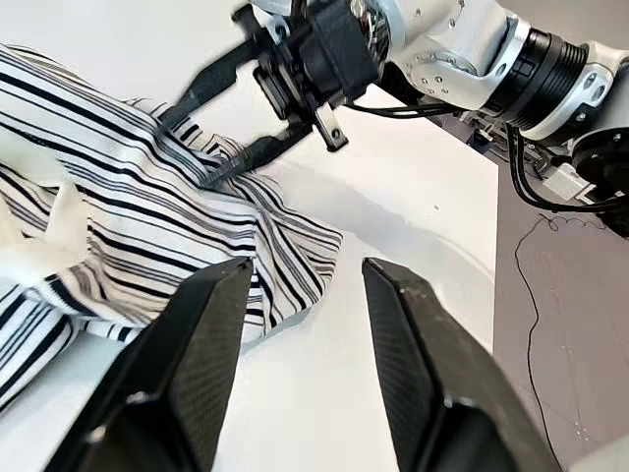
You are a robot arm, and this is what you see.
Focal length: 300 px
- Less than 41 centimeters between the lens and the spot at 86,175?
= yep
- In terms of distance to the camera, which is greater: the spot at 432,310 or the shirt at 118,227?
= shirt at 118,227
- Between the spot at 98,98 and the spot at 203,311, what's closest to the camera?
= spot at 203,311
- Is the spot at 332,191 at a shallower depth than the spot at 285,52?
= nope
